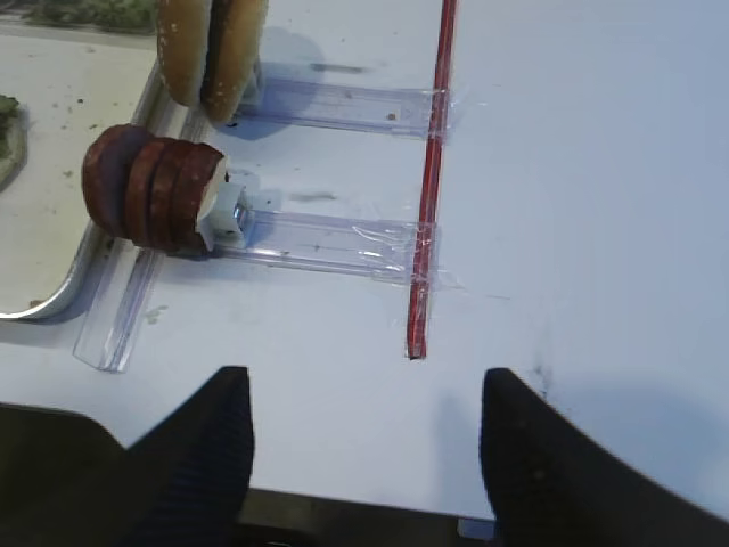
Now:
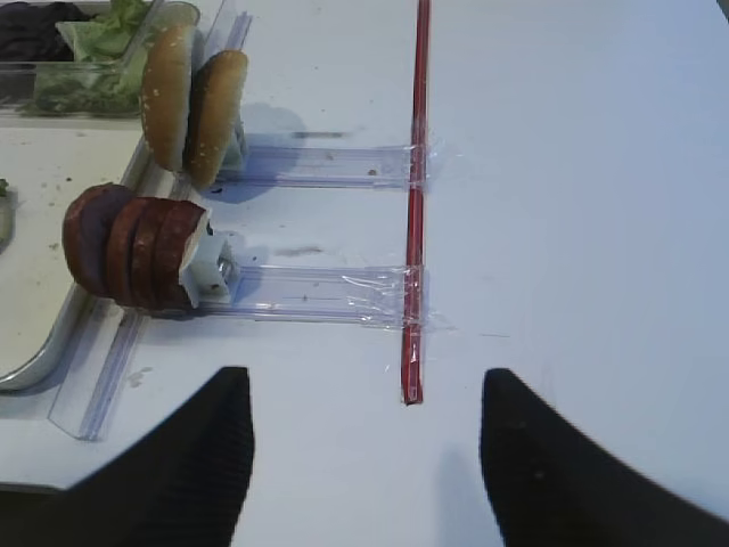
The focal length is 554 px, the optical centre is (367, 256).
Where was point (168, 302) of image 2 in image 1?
[184, 246]
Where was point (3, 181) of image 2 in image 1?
[14, 100]
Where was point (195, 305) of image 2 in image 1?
[210, 249]
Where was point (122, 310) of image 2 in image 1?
[138, 247]
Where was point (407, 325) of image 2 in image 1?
[415, 282]
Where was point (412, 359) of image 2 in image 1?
[418, 316]
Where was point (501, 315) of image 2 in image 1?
[508, 278]
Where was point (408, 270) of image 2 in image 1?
[420, 227]
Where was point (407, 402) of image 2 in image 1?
[410, 357]
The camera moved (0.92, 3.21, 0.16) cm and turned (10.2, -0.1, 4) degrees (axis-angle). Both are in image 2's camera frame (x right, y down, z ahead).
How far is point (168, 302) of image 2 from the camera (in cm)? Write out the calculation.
In image 1: (184, 246)
Lens distortion: small
Without the rotation = (184, 246) rotated by (-10.2, 0.1, -4) degrees = (186, 358)
Disparity in y = 358 - 302 = 56 px
Pixels from centre = 358 - 256 = 102 px
Depth = (focal length * move down - pixels from centre * move ahead) / disparity = (554 * 3.21 - 102 * 0.16) / 56 = (1778.34 - 16.32) / 56 = 1762.02 / 56 = 31.5 cm
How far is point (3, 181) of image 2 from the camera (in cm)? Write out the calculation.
In image 1: (14, 100)
Lens distortion: small
Without the rotation = (14, 100) rotated by (-10.2, 0.1, -4) degrees = (19, 226)
Disparity in y = 226 - 181 = 45 px
Pixels from centre = 226 - 256 = -30 px
Depth = (focal length * move down - pixels from centre * move ahead) / disparity = (554 * 3.21 - (-30) * 0.16) / 45 = (1778.34 - (-4.8)) / 45 = 1783.14 / 45 = 39.6 cm
